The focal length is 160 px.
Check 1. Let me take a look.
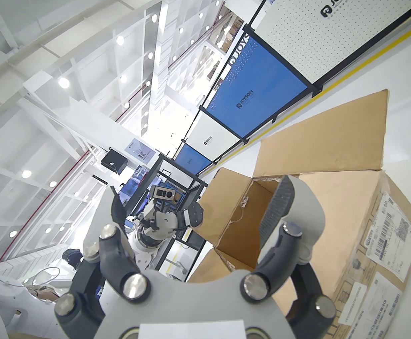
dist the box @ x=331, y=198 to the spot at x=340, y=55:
183.0cm
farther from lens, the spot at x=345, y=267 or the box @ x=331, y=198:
the box @ x=331, y=198
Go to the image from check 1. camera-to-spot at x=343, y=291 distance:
17.0cm
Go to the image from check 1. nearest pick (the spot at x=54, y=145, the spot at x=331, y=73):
the spot at x=331, y=73
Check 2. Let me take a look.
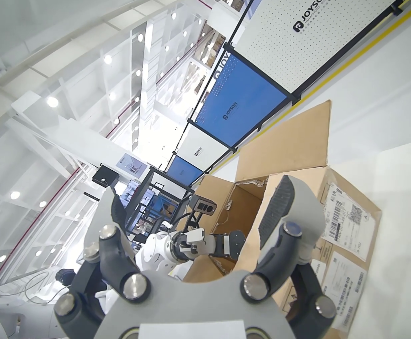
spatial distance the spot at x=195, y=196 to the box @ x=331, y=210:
27.3cm
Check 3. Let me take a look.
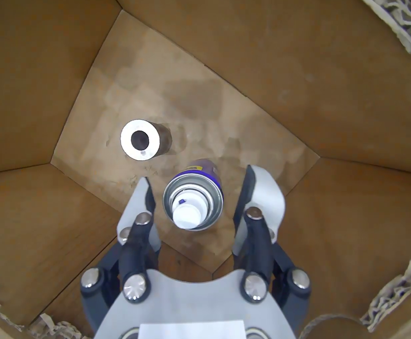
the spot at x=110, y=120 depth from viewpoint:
20.3cm
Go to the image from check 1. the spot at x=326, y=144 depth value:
27.5cm
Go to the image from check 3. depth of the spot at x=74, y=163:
21.6cm
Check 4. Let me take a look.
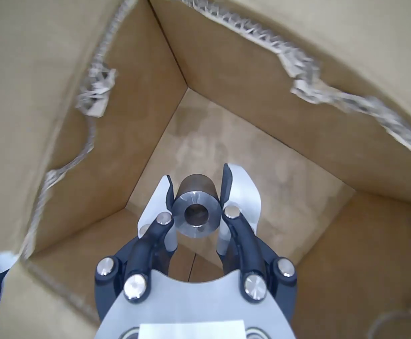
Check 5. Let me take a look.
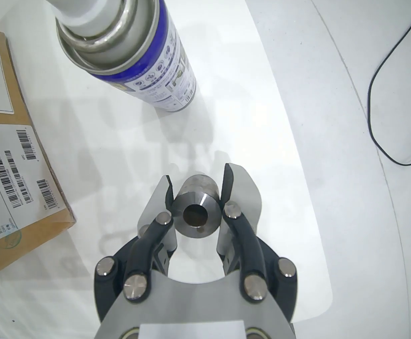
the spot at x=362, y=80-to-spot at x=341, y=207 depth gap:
10.8cm
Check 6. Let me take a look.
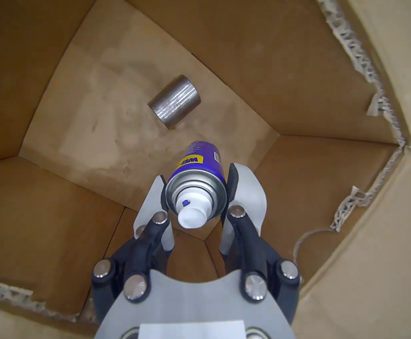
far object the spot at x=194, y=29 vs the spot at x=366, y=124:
the spot at x=194, y=29
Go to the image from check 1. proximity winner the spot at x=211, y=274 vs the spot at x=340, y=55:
the spot at x=211, y=274
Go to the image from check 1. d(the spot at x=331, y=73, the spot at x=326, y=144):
177.9cm
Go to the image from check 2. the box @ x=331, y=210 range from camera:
24.0cm
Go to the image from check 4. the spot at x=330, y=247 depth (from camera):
22.3cm
